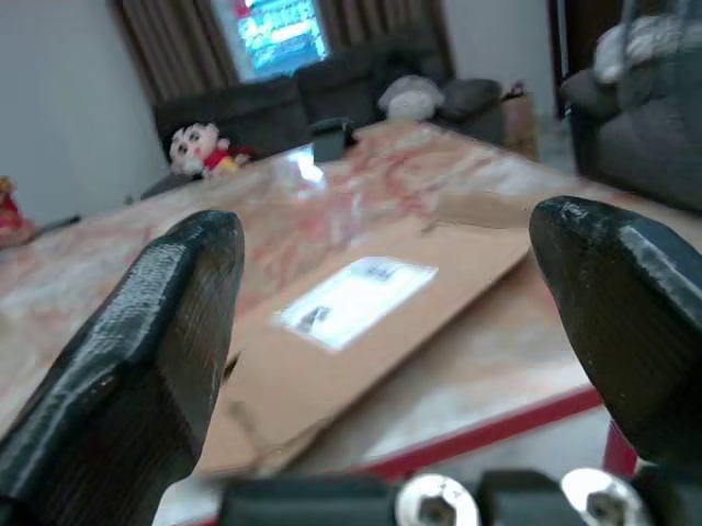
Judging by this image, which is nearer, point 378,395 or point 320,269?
point 378,395

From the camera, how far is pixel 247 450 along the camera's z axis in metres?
0.22

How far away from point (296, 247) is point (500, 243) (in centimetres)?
21.9

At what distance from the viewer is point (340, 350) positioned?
26.7 cm

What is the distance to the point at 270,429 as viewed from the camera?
22.7 centimetres

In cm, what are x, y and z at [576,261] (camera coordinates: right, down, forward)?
(4.1, 0.1, 8.0)

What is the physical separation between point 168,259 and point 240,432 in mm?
191

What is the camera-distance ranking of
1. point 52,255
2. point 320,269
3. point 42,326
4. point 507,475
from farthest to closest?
point 52,255 > point 42,326 > point 320,269 > point 507,475

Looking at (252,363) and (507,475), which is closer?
(507,475)

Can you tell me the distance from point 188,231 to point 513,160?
0.52 metres

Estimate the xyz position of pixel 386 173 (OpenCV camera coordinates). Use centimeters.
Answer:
(5.0, -11.4, 62.1)

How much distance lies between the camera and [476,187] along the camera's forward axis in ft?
1.57

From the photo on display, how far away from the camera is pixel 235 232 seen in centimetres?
9.2

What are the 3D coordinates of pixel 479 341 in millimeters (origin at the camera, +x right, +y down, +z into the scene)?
(76, 51, 261)

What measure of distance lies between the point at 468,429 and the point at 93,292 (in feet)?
1.59

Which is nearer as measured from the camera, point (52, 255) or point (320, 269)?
point (320, 269)

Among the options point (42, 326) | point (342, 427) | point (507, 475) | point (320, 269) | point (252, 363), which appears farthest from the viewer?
point (42, 326)

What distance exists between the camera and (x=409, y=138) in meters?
0.78

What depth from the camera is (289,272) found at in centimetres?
42.0

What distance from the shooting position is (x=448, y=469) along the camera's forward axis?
208mm

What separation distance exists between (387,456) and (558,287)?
0.492 ft

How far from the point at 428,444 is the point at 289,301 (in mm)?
173

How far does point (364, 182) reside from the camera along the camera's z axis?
61.2 centimetres
